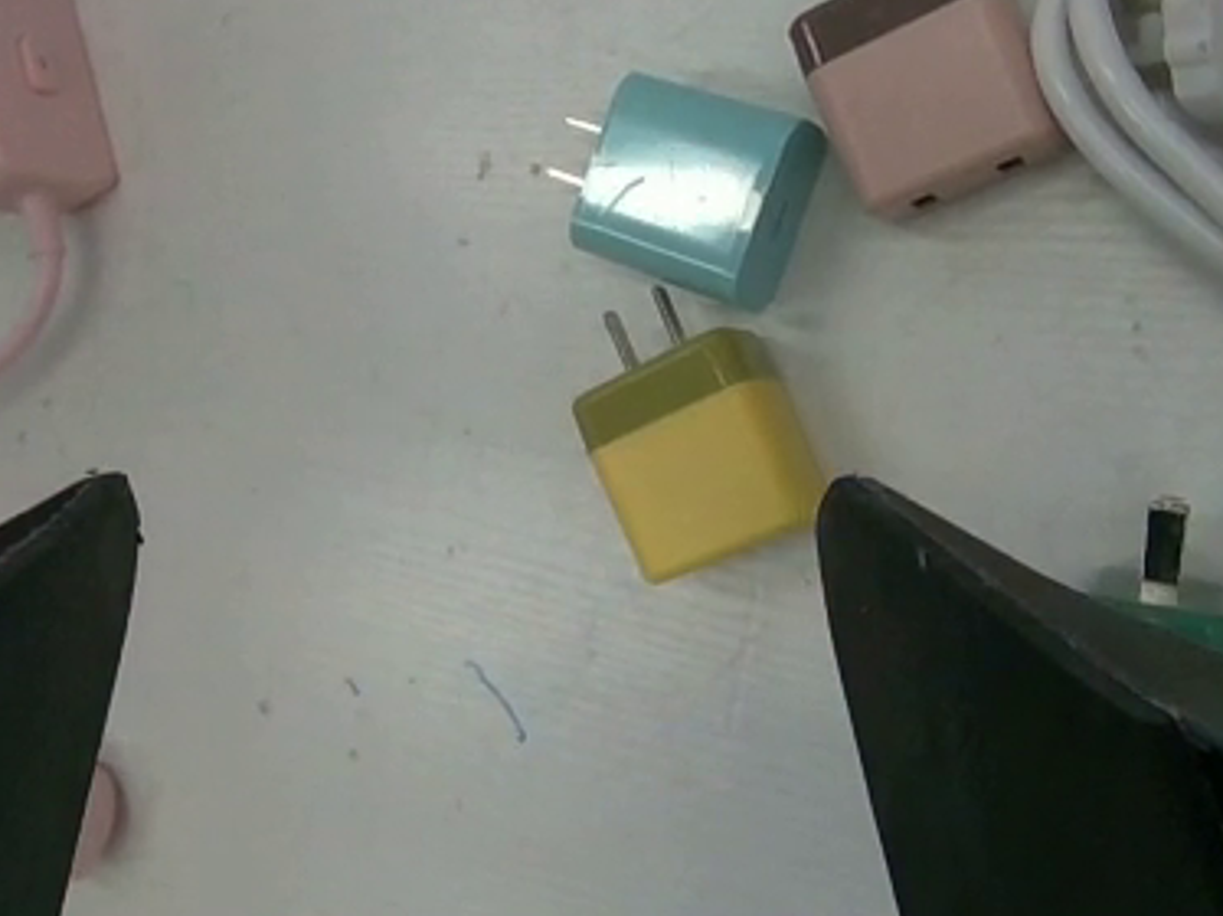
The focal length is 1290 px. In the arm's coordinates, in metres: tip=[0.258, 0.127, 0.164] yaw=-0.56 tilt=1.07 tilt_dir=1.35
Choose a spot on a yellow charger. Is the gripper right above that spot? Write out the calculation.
Yellow charger: pixel (698, 443)
Spot straight below the gripper: (843, 495)
Offset right in the image ≈ -0.024 m
Offset up in the image ≈ 0.011 m
Image right, in the arm's axes = (cos(yaw), sin(yaw)) = (cos(-0.56), sin(-0.56)) = (0.847, -0.531)
Image up, in the arm's axes = (-sin(yaw), cos(yaw)) = (0.531, 0.847)
Move = offset right × image right + offset up × image up = -0.024 × (0.847, -0.531) + 0.011 × (0.531, 0.847) = (-0.014, 0.022) m
Goal = tip + move = (0.258, 0.127) + (-0.014, 0.022) = (0.244, 0.149) m
Distance to move = √((-0.014)² + 0.022²) = 0.026 m
Lined up (within 0.02 m)? 0.026 ≥ 0.02, so no
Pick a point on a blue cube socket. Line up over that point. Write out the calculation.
Blue cube socket: pixel (698, 181)
Spot straight below the gripper: (843, 495)
Offset right in the image ≈ -0.021 m
Offset up in the image ≈ 0.065 m
Image right, in the arm's axes = (cos(yaw), sin(yaw)) = (cos(-0.56), sin(-0.56)) = (0.847, -0.531)
Image up, in the arm's axes = (-sin(yaw), cos(yaw)) = (0.531, 0.847)
Move = offset right × image right + offset up × image up = -0.021 × (0.847, -0.531) + 0.065 × (0.531, 0.847) = (0.017, 0.066) m
Goal = tip + move = (0.258, 0.127) + (0.017, 0.066) = (0.275, 0.193) m
Distance to move = √(0.017² + 0.066²) = 0.068 m
Lined up to begin with (within 0.02 m)? 0.068 ≥ 0.02, so no
